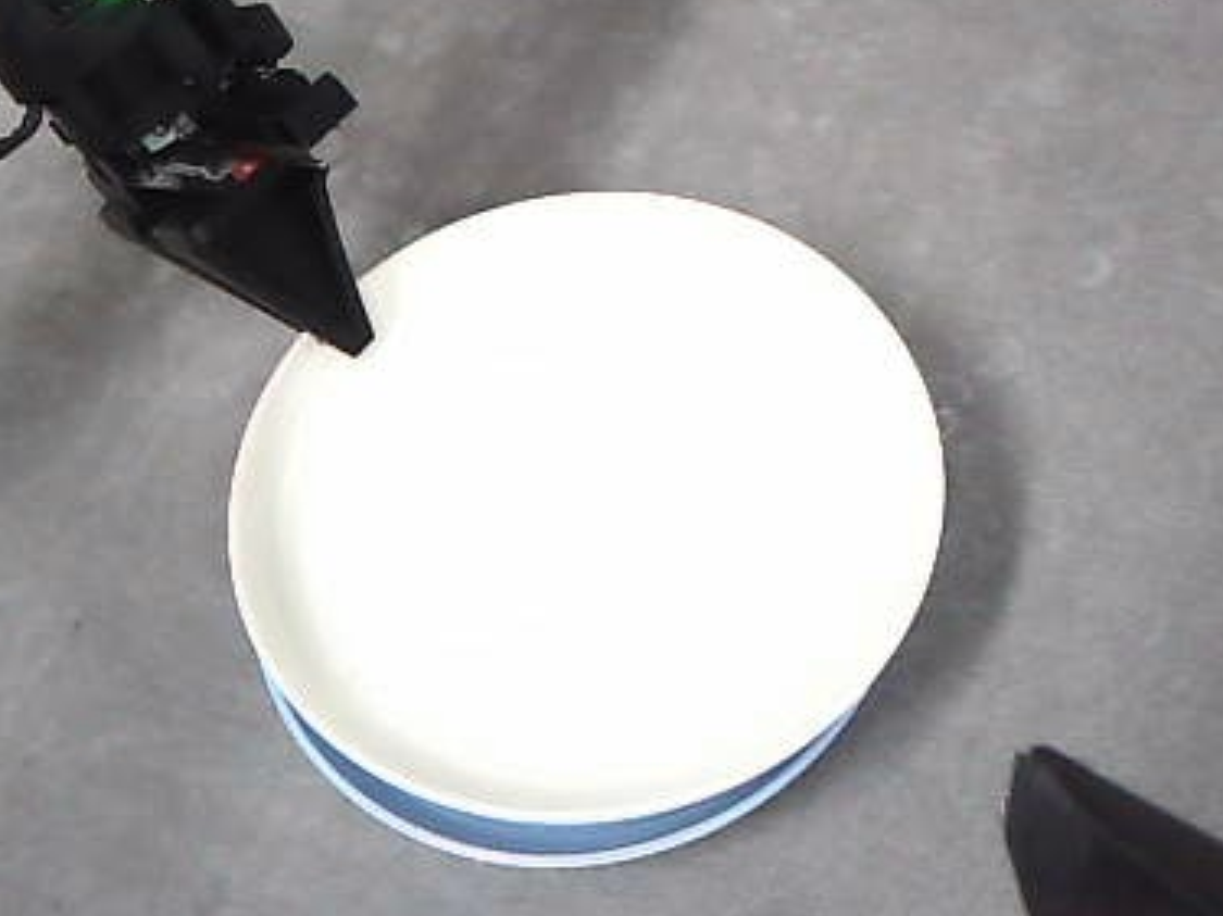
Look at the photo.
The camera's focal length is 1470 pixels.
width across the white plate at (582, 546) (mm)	198
